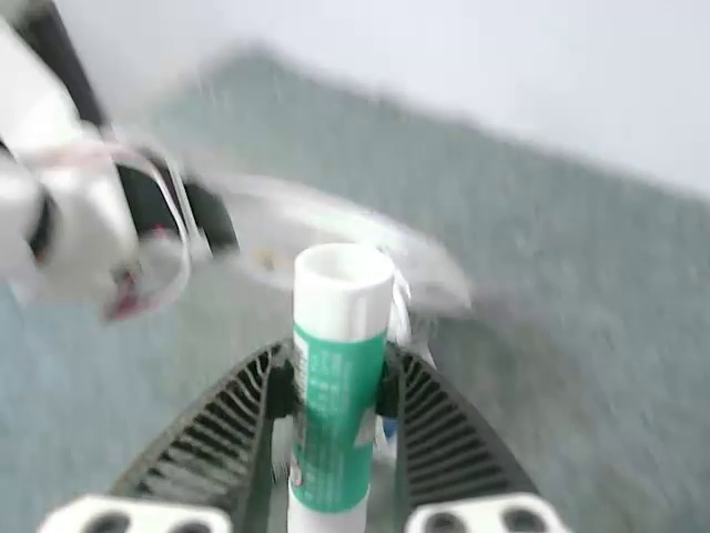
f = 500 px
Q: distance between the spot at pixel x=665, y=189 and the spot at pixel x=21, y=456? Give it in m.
approx. 0.578 m
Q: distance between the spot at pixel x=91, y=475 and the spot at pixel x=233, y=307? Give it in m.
approx. 0.162 m
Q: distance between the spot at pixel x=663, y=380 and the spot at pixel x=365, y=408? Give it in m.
approx. 0.307 m
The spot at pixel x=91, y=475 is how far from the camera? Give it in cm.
approx. 36.1 cm
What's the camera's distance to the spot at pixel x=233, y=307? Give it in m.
approx. 0.441 m
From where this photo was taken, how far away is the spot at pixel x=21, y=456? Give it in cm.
approx. 37.9 cm
